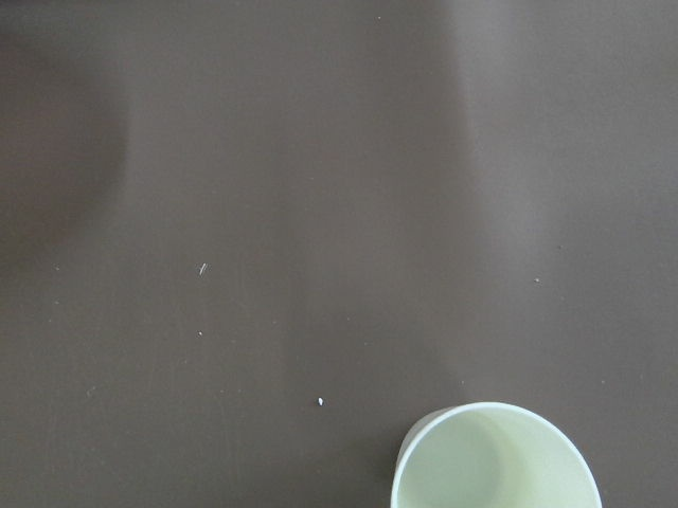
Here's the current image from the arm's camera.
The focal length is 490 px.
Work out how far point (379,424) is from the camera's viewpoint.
26.4 centimetres.
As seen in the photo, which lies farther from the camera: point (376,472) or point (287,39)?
Point (287,39).
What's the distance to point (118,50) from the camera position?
31.7 centimetres.
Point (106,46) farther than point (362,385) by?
5.0 centimetres.
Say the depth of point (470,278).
27.9 centimetres.
